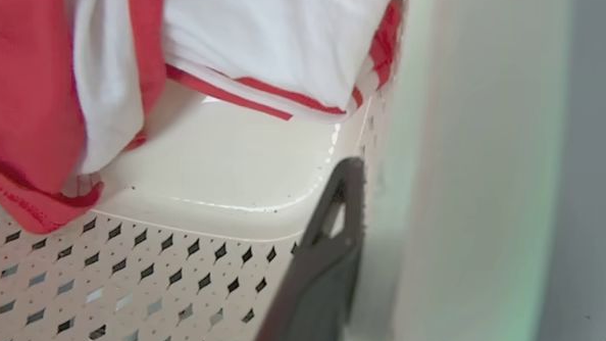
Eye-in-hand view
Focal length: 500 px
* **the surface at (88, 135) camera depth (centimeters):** 21
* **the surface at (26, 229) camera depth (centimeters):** 24
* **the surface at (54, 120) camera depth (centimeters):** 19
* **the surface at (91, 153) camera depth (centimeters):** 21
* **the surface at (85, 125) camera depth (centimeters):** 20
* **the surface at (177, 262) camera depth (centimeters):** 24
